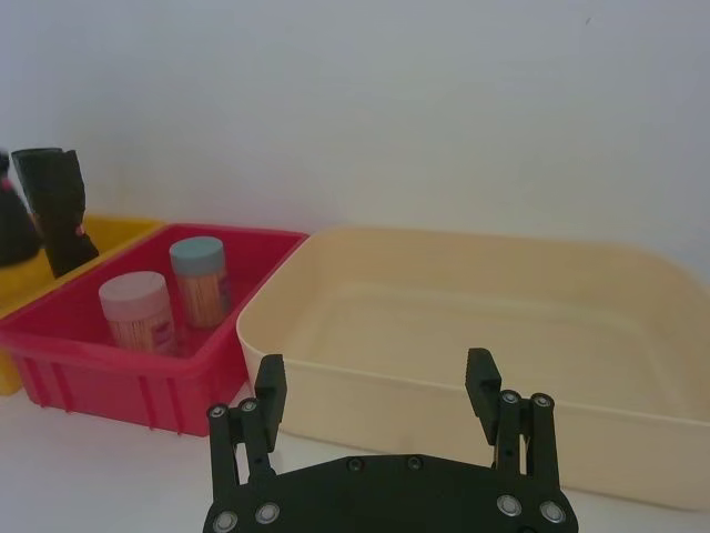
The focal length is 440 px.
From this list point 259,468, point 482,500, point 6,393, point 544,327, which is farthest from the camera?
point 544,327

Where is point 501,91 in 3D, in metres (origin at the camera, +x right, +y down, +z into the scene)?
(0.133, -0.161, 0.398)

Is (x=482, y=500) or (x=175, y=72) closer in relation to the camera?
(x=482, y=500)

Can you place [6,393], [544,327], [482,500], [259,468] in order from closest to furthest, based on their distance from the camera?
[482,500] → [259,468] → [6,393] → [544,327]

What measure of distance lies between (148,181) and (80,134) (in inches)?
3.95

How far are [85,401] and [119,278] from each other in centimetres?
9.8

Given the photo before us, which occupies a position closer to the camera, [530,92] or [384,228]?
[530,92]

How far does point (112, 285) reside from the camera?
1.140 ft

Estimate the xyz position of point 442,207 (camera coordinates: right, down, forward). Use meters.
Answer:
(0.091, -0.064, 0.469)

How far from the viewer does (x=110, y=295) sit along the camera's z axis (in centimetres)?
33.6

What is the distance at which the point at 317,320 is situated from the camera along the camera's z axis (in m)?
0.449

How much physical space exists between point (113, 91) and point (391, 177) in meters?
0.342

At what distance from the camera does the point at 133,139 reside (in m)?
0.530

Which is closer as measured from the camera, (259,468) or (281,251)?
(259,468)

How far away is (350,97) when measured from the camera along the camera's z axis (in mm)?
443

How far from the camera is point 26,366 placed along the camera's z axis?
311 mm

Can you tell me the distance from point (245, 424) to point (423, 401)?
0.471 feet

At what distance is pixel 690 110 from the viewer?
14.21 inches

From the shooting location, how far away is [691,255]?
1.369ft

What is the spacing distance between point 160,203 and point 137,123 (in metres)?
0.100

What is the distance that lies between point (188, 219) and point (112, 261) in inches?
6.15

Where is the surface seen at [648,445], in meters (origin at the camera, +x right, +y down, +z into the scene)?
(0.157, 0.097, 0.233)

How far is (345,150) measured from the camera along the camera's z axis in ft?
1.544
